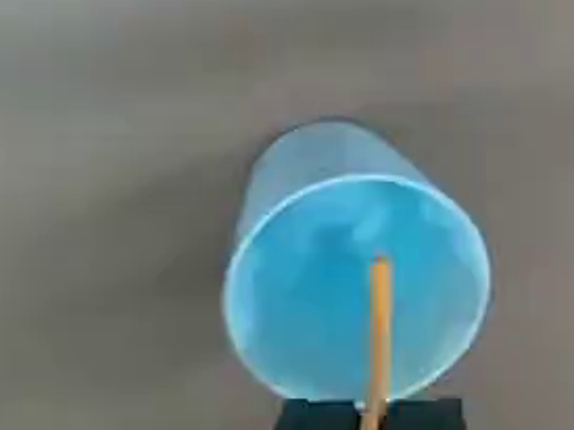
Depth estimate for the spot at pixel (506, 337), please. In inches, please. 13.1
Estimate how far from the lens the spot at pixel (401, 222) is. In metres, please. 0.293
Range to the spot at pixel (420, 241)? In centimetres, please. 27.9
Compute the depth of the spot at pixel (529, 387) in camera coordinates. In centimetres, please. 34.4
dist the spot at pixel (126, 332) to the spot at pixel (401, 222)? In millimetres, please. 114
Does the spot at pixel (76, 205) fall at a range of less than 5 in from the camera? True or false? False
